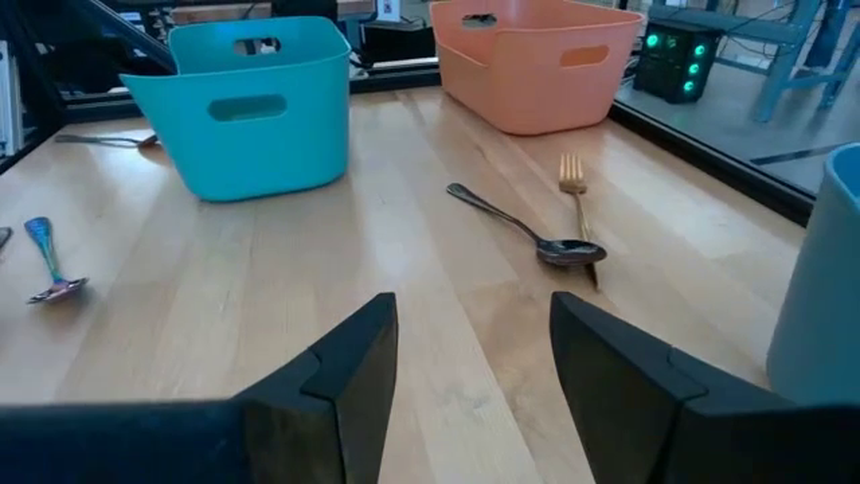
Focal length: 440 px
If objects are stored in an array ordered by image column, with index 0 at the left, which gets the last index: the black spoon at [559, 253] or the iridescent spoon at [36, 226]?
The black spoon.
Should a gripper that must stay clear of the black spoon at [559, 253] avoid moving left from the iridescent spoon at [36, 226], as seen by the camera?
No.
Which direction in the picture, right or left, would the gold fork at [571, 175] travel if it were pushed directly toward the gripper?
Left.
